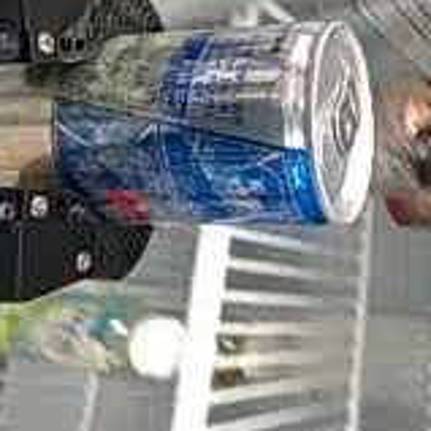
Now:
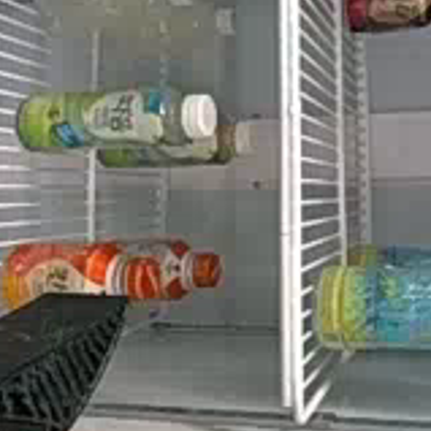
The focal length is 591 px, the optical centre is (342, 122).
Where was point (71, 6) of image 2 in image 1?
hidden
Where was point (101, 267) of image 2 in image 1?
out of view
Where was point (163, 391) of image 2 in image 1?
out of view
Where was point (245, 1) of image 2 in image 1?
hidden
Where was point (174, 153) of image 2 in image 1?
hidden
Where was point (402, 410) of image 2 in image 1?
out of view
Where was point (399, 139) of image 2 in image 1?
out of view
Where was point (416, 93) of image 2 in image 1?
out of view
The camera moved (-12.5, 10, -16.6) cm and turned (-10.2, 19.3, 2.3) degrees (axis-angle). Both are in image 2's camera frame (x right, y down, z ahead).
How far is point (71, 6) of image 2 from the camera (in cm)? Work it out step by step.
Same point in image 1: hidden, so can't triangulate
Depth by eye ≈ 57.3 cm
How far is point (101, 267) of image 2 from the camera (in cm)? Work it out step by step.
Same point in image 1: out of view, so can't triangulate
Depth by eye ≈ 49.9 cm
